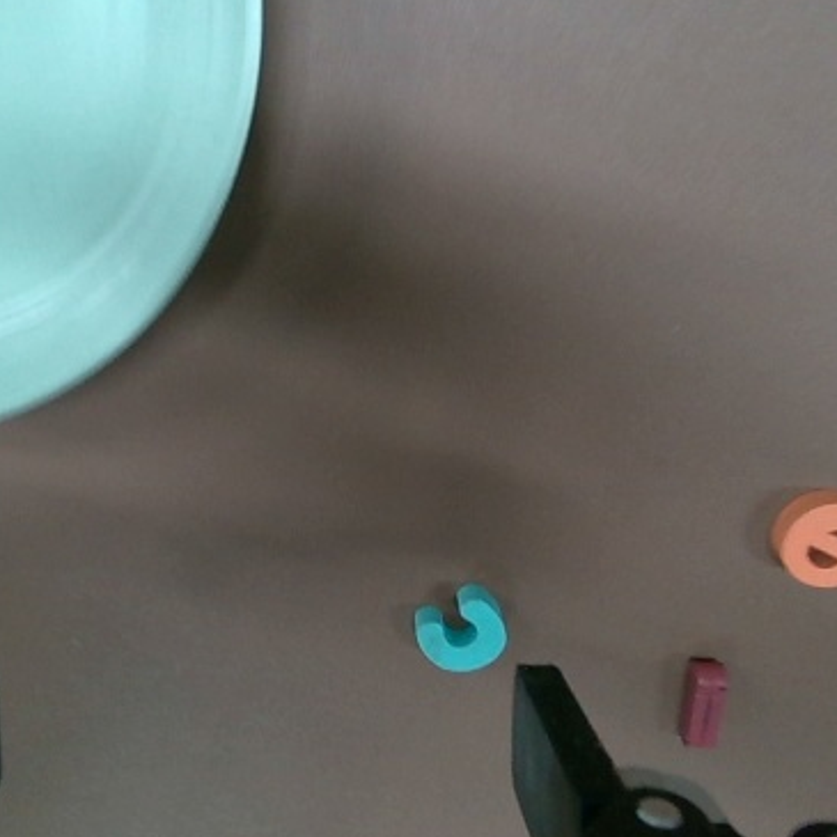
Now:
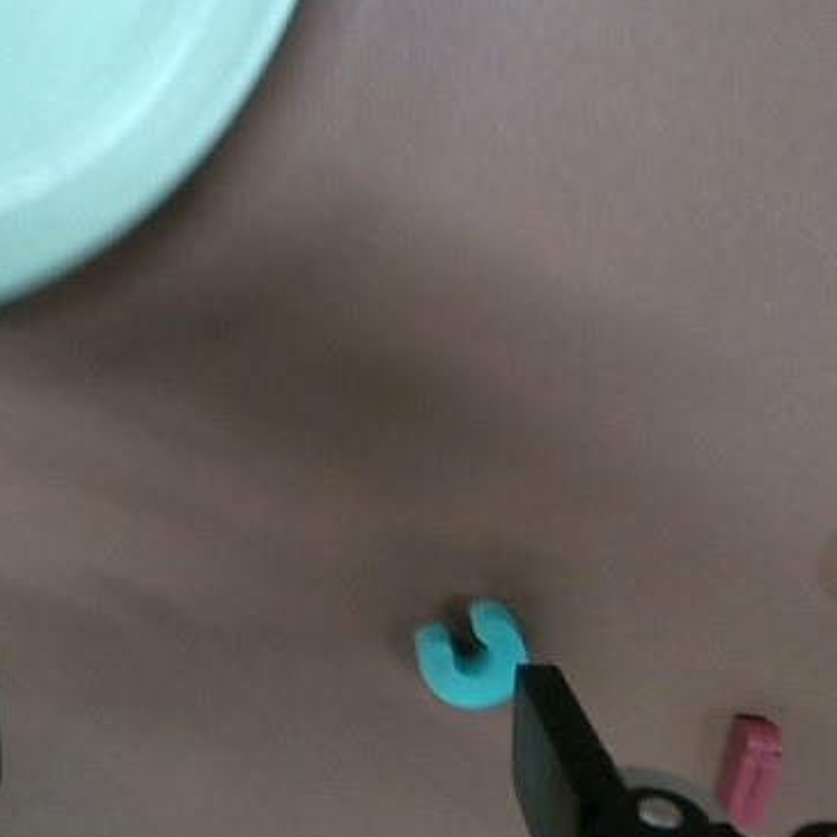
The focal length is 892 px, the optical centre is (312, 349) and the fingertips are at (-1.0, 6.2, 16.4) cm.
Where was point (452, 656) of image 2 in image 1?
[444, 632]
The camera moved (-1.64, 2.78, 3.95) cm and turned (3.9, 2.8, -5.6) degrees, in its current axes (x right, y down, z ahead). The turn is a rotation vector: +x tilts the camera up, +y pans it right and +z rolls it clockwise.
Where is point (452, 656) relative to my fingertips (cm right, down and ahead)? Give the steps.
Same point in image 1: (444, 632)
Lens distortion: small
Without the rotation = (444, 632) rotated by (-3.9, -2.8, 5.6) degrees = (371, 708)
Shift in x = 371 - 452 = -81 px
Pixels from centre = 371 - 312 = 59 px
Depth = (focal length * move right - pixels from centre * move ahead) / shift = (892 * (-1.64) - 59 * 3.95) / (-81) = (-1462.88 - 233.05) / (-81) = -1695.93 / (-81) = 20.9 cm
Right of the camera = (x - centre x) * depth / focal length = (452 - 312) * 20.9 / 892 = 3.3 cm
Down from the camera = (y - centre y) * depth / focal length = (656 - 349) * 20.9 / 892 = 7.2 cm
Offset = (right, down, depth) - fingertips = (3.3, 7.2, 20.9) - (-1.0, 6.2, 16.4) = (4.3, 1.0, 4.5) cm
Between the fingers? no
